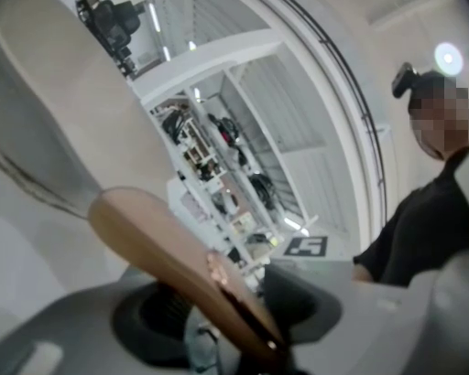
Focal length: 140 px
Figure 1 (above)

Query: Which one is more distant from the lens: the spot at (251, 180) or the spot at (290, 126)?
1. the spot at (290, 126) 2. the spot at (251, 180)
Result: 1
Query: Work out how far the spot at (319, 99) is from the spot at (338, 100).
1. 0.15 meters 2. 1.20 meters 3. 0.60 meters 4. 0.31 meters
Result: 4
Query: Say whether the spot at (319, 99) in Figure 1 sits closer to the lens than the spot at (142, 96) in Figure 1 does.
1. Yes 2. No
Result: 2
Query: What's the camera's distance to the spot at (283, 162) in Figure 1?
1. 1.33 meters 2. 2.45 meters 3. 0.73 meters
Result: 1
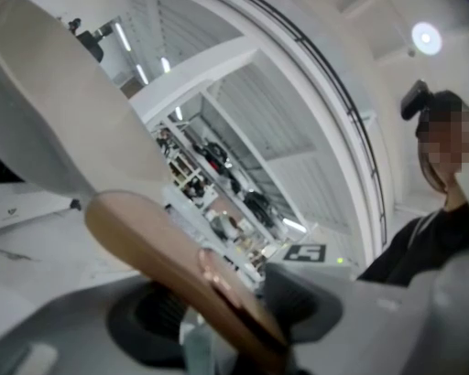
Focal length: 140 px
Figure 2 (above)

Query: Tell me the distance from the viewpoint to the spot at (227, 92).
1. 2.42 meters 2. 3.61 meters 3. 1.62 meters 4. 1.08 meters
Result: 1
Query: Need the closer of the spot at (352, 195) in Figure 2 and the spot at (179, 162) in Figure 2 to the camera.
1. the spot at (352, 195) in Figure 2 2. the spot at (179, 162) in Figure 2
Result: 1
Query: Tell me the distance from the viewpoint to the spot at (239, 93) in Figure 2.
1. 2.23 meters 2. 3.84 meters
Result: 1
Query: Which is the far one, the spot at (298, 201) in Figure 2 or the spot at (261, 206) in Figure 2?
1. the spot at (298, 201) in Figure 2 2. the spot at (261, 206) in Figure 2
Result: 1
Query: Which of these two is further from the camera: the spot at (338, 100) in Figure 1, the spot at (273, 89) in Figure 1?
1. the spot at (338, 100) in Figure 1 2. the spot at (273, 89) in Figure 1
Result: 2
